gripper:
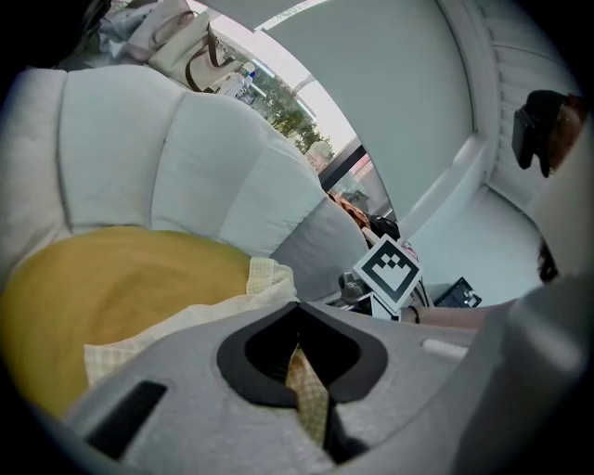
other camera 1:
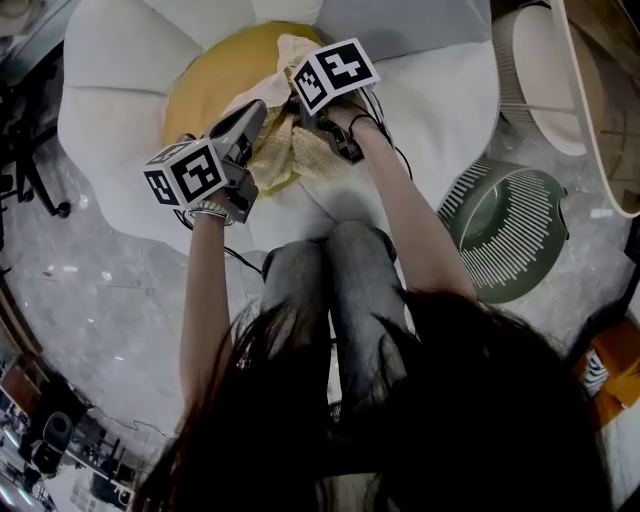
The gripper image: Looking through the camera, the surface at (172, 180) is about 19 centimeters away.
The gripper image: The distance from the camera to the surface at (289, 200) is 34 centimeters.
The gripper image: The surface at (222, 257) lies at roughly 23 centimeters from the camera.
